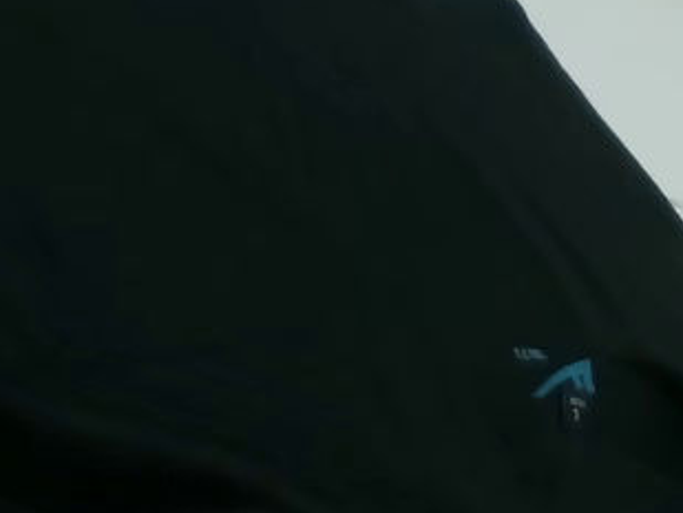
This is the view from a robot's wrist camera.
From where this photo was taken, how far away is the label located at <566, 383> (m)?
0.457 metres
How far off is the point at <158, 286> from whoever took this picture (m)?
0.358 metres
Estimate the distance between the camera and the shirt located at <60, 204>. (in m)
0.356 metres
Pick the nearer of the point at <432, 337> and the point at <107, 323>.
the point at <107, 323>
